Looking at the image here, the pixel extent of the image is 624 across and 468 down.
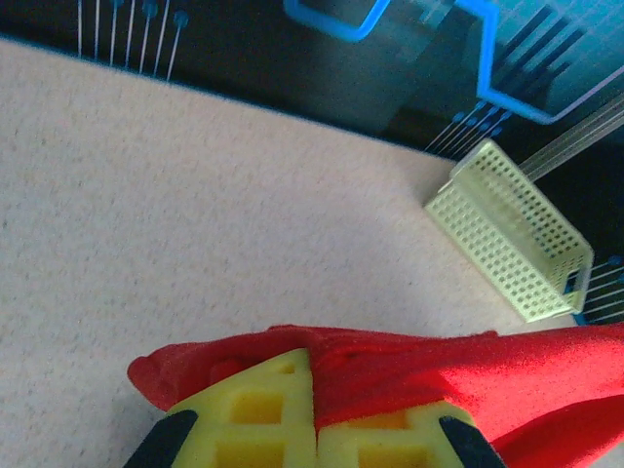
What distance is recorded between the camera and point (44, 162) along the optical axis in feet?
1.290

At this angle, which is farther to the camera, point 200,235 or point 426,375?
point 200,235

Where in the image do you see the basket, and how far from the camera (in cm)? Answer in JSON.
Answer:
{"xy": [512, 229], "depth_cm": 76.0}

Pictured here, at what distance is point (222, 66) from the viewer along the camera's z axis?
1.785ft

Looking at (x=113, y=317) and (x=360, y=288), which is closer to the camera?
(x=113, y=317)

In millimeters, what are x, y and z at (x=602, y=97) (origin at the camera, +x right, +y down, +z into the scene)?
(551, -259, 712)

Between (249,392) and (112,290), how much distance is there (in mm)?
346

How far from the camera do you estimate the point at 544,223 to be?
2.403 feet

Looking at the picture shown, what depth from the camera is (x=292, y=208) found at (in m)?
0.522

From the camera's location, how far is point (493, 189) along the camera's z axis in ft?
2.491

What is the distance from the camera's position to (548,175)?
84.4cm

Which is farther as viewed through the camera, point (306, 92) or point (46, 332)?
point (306, 92)

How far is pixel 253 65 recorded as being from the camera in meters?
0.550

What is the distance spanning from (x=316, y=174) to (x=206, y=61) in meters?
0.222

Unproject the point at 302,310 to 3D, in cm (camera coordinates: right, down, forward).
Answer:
(-1.1, 9.2, 45.2)

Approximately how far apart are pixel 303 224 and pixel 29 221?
0.995 feet

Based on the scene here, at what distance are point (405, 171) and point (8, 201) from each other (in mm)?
574

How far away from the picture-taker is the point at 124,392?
329mm
